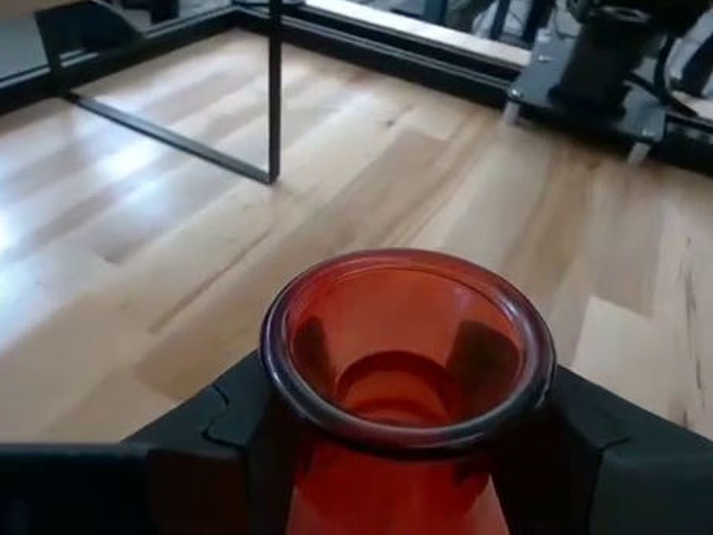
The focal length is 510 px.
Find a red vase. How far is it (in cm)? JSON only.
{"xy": [410, 348], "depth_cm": 9.6}
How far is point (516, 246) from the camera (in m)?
0.314
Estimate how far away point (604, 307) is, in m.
0.280
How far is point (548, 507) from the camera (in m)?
0.070
